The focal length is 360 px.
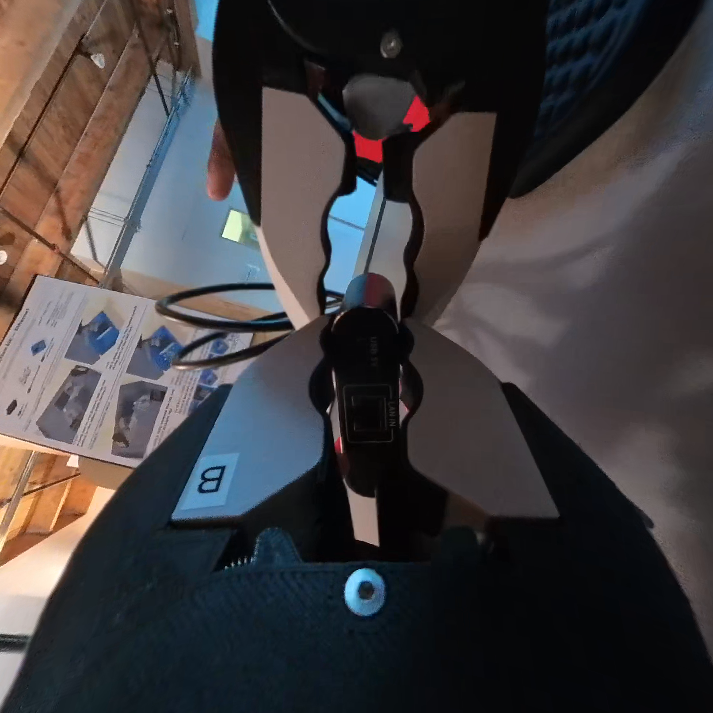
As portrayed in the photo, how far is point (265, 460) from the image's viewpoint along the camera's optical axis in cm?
7.4

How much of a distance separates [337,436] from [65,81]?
4940 millimetres

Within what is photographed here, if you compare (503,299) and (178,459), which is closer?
(178,459)

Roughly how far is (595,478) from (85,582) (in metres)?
0.089

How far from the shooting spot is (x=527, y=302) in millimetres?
185

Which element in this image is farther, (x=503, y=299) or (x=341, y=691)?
(x=503, y=299)

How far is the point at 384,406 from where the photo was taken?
119 mm

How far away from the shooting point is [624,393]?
121 millimetres

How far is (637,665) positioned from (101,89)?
18.871 ft

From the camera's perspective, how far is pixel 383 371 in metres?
0.115

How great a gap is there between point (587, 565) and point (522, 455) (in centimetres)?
2.1

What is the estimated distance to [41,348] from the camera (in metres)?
0.655

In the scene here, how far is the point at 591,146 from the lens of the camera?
169mm

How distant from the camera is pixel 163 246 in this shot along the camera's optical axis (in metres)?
4.685

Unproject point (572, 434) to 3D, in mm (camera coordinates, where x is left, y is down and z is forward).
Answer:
(-85, 30, 137)

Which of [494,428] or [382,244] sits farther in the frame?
[382,244]

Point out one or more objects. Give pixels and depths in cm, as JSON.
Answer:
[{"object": "small black switch", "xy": [367, 409], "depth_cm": 12.0}, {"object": "dark cushion", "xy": [611, 38], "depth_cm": 14.8}, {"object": "printed picture sheet", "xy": [82, 368], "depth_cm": 64.1}]

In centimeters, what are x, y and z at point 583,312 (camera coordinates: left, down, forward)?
(-9.7, -1.9, 14.7)
